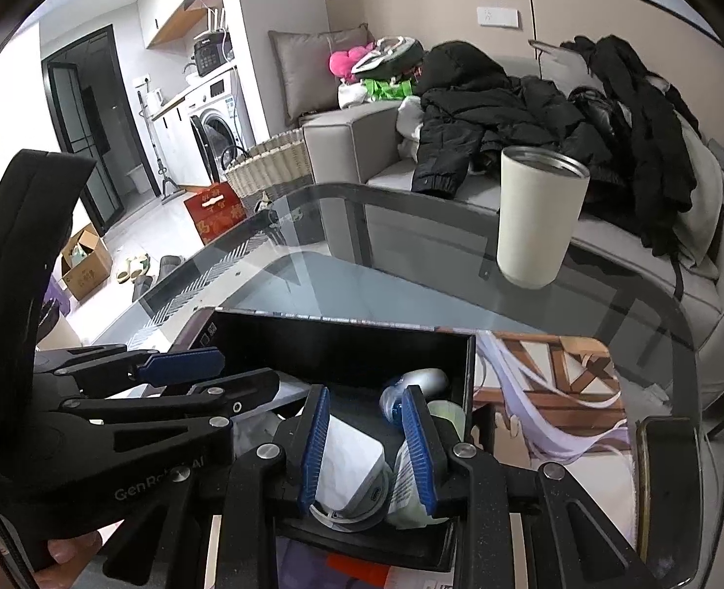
**Question:** What distance separates point (434, 574) from the camera?
**Answer:** 10.0 cm.

**Question:** Does the grey sofa at (351, 126) appear closer to the camera than point (240, 139) in this picture?
**Answer:** Yes.

**Question:** distance camera point (285, 117)
**Answer:** 121.5 cm.

**Question:** how far is it the grey sofa at (351, 126) to point (434, 574)
**Answer:** 81.6 cm.

